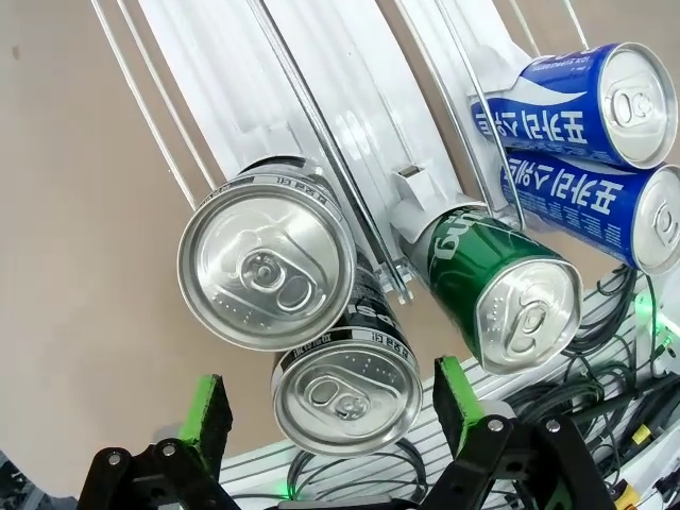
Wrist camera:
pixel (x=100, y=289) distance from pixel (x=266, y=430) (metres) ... 0.184
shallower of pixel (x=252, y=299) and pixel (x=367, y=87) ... pixel (x=252, y=299)
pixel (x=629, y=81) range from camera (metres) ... 0.106
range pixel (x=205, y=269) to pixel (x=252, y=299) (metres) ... 0.017
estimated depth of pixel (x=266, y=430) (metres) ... 0.313
